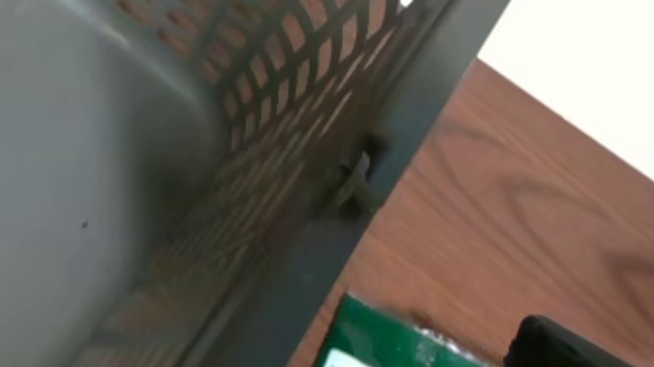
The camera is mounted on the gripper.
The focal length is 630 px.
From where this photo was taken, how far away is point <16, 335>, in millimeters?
Maybe 347 millimeters.
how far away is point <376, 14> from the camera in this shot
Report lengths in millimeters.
It's roughly 286 millimeters from the lens.
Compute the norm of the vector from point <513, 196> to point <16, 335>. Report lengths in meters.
I get 0.404 meters.
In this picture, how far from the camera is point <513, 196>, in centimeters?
Approximately 56.4 centimeters.
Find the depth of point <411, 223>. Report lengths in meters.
Approximately 0.514 meters.
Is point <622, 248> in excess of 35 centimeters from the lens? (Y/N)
Y.
